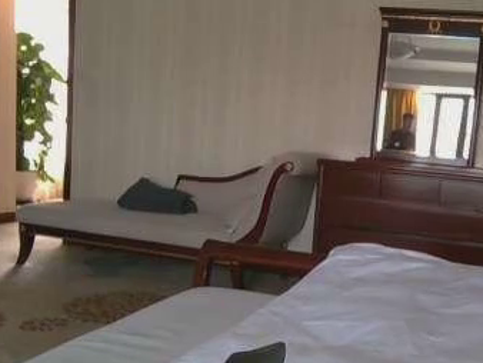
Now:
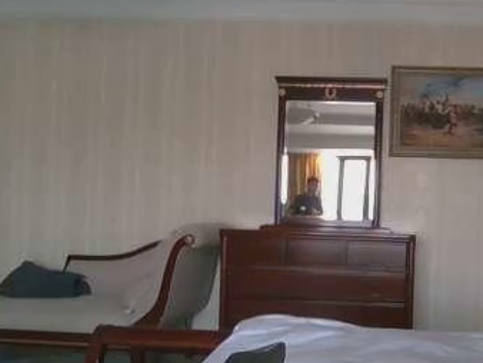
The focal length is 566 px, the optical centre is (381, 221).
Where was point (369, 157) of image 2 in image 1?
[468, 96]
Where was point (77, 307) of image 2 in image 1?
[185, 224]
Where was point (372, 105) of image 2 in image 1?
[476, 40]
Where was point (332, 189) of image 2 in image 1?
[427, 126]
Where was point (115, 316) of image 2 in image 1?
[218, 234]
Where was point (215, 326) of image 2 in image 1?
[309, 250]
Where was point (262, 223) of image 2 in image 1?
[358, 156]
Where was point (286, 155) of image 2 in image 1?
[385, 89]
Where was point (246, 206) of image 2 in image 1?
[344, 138]
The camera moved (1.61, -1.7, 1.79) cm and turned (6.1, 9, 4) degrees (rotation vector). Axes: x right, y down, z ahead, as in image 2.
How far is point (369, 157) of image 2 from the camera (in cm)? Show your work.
Same point in image 1: (468, 96)
Lens distortion: small
Corrected for the turn = (468, 96) rotated by (-6.1, -9, -4) degrees = (371, 156)
Shift in x = 371 − 369 = 2 px, too small to triangulate
Depth ≈ 362.6 cm
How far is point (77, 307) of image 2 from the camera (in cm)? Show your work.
Same point in image 1: (185, 224)
Lens distortion: small
Corrected for the turn = (185, 224) rotated by (-6.1, -9, -4) degrees = (80, 305)
Shift in x = 80 − 77 = 3 px, too small to triangulate
Depth ≈ 319.4 cm
